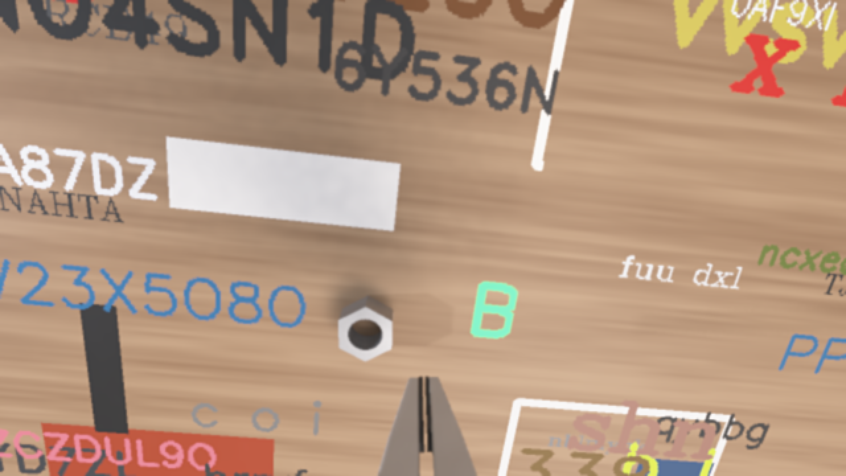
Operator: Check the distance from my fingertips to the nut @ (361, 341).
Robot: about 3.9 cm
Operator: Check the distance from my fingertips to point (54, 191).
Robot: about 14.2 cm
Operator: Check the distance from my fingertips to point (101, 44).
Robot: about 14.7 cm
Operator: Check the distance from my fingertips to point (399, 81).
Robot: about 9.8 cm
